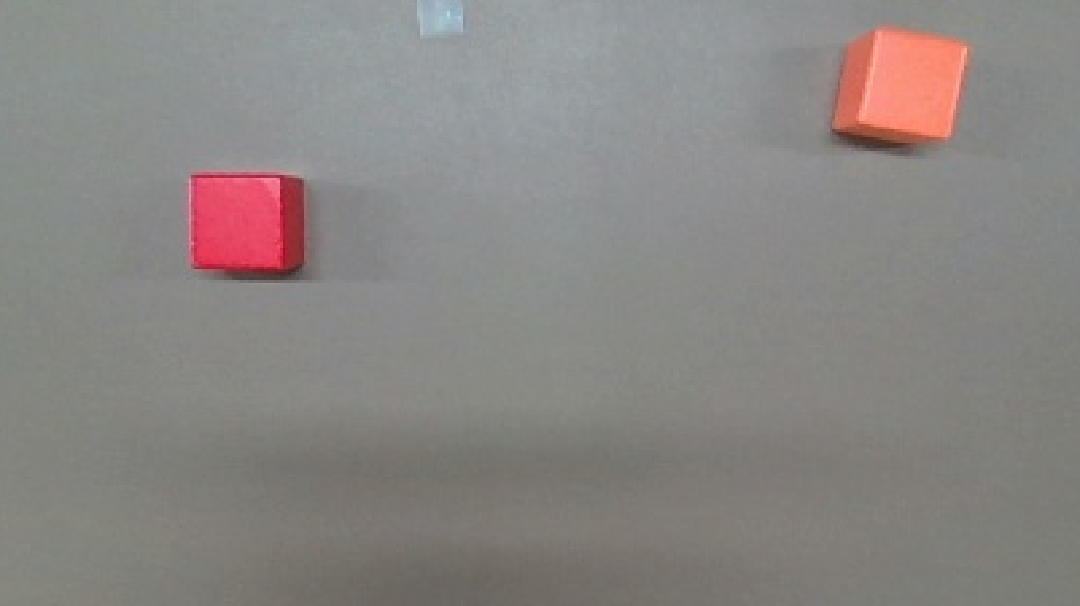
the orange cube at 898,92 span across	0.060 m.
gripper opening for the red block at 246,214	0.057 m.
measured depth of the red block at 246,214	0.537 m.
